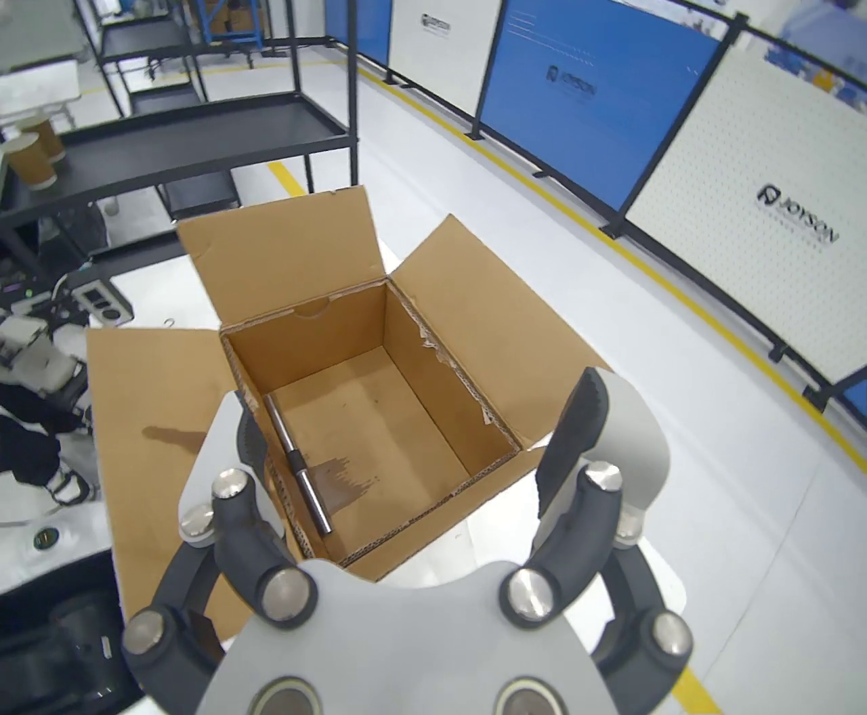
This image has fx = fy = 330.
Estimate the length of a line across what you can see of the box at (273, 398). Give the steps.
Actual size: about 45.8 cm
Endpoints: (95, 428), (587, 346)
Apparent size = sqrt((587 - 95)^2 + (428 - 346)^2) = 499 px
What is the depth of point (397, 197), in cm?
192.7
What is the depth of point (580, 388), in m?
0.093
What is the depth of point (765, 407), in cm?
149.7
